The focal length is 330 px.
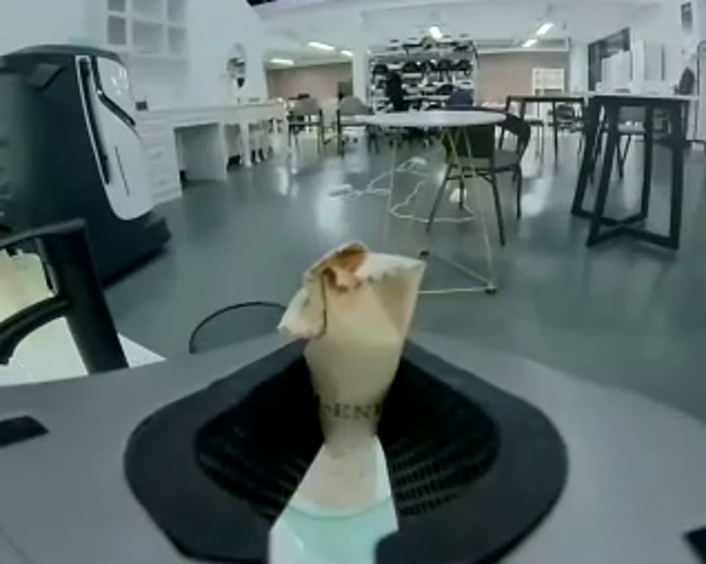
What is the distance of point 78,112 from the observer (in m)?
1.022

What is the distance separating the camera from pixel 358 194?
2.506m

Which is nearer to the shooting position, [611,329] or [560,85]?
[611,329]

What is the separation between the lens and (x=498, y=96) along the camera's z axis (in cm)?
801.7

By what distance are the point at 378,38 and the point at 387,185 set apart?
15.877ft

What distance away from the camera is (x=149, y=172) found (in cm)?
223.4

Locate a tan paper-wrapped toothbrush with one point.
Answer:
(347, 347)

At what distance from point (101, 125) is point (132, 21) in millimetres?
1747

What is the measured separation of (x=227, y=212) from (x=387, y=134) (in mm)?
3885

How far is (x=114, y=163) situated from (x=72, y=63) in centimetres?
47.3

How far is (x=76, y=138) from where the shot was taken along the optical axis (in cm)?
105.4

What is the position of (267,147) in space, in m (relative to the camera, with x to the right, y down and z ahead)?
(-1.207, -1.799, 4.282)

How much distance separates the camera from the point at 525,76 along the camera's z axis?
7.451 m

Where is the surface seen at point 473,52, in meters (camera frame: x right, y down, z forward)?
(2.031, -3.594, 4.346)

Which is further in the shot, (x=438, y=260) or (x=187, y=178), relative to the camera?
(x=187, y=178)

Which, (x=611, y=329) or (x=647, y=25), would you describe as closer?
(x=611, y=329)

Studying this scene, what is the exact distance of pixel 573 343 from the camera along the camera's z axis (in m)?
0.989

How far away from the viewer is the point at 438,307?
48.46 inches
